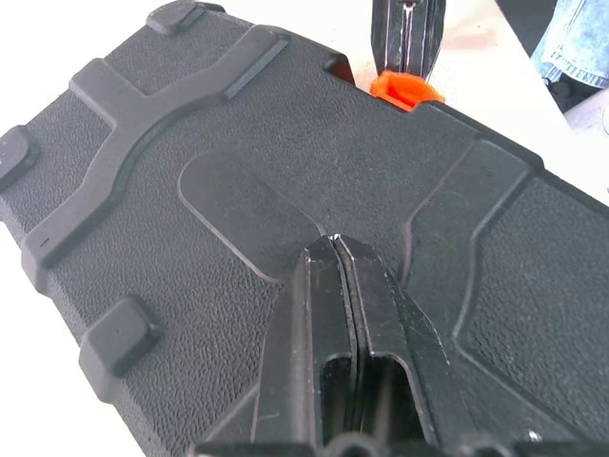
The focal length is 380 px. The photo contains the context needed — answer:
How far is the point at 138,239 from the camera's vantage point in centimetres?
12.1

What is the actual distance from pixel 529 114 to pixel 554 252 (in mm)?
106

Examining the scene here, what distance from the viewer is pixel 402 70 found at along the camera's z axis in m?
0.153

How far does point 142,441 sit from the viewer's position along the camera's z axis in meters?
0.098

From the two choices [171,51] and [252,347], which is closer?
[252,347]

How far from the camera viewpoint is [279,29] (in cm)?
15.3

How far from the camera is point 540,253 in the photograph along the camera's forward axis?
0.100 metres

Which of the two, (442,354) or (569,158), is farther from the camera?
(569,158)

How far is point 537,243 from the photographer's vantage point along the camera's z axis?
0.334 feet

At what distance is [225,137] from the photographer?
0.134 metres

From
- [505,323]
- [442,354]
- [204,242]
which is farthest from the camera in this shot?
[204,242]

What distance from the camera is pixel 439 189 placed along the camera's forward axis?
0.363 feet

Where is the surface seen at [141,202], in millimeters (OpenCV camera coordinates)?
(-55, -9, 128)

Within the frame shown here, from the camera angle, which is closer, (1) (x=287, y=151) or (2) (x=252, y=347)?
(2) (x=252, y=347)

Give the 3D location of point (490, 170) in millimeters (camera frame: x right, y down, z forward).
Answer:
(55, -17, 111)

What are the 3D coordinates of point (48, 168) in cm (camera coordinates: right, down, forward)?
(-10.1, -2.4, 14.7)

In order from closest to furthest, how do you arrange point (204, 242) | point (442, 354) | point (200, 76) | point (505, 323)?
point (442, 354)
point (505, 323)
point (204, 242)
point (200, 76)

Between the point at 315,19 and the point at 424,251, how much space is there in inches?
7.50

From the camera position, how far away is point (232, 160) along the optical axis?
128 mm

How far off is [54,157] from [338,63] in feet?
0.389

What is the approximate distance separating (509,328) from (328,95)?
9.4cm

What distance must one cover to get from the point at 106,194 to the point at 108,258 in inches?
0.97
